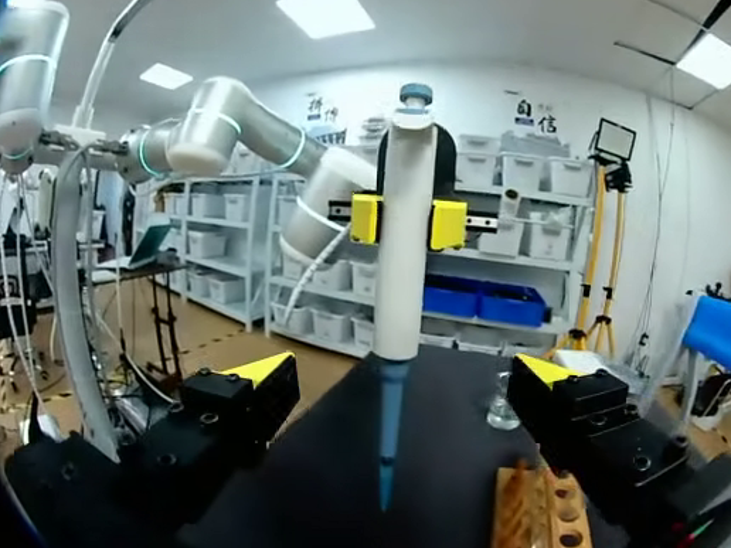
Measured point to point, point (x=336, y=126) and the pipette seen at (x=403, y=255) are two hundred eighty-five centimetres apart.
Measured from the camera, the pipette seen at (x=403, y=255) is fourteen centimetres away.
Measured in 3D, the distance from point (x=567, y=366) to point (x=543, y=251) is one hundred thirty-four centimetres.
Along the camera's viewing axis, point (x=567, y=366) is forty-eight centimetres out.
The distance from the camera to point (x=369, y=211) is fourteen centimetres.
